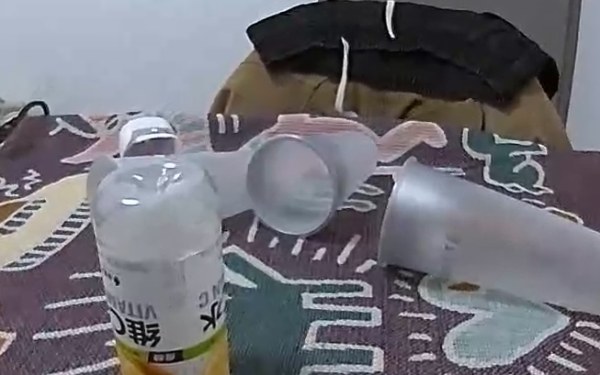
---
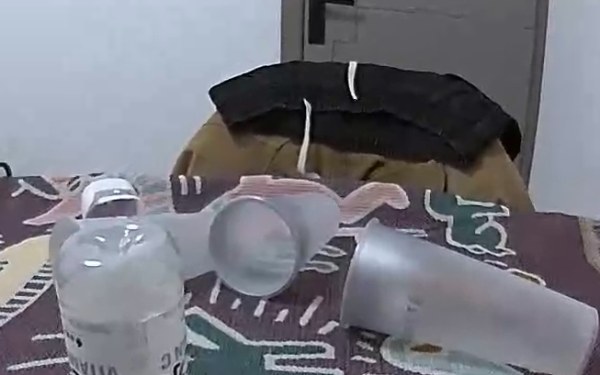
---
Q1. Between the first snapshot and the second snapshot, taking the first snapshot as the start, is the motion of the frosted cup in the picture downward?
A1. Yes.

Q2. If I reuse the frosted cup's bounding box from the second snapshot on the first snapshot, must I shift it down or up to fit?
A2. Up.

